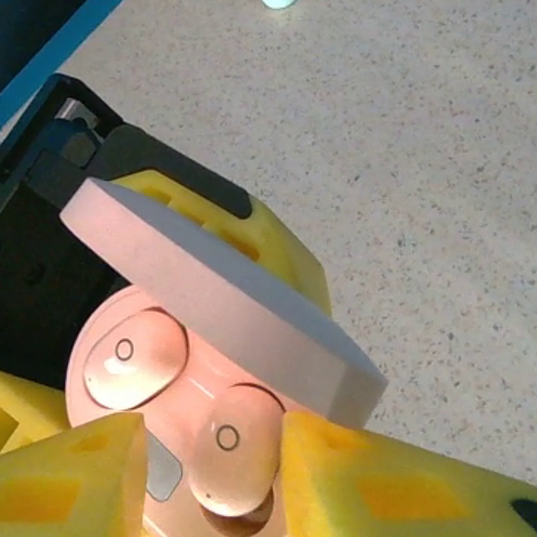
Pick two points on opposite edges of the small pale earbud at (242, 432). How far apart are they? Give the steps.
Physical span ≈ 2.1 cm
Endpoints: (220, 513), (255, 387)
Apparent span = √((255 − 220)² + (513 − 387)²) = 131 px
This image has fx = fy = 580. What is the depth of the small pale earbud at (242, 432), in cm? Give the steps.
Distance from the camera = focal length × physical span / apparent span = 580 × 2.1 / 131 = 9.3 cm
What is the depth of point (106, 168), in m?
0.13
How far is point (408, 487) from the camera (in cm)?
7.0
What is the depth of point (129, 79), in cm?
61.7
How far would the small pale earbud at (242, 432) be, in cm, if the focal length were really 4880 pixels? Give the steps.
Distance from the camera = focal length × physical span / apparent span = 4880 × 2.1 / 131 = 78.2 cm
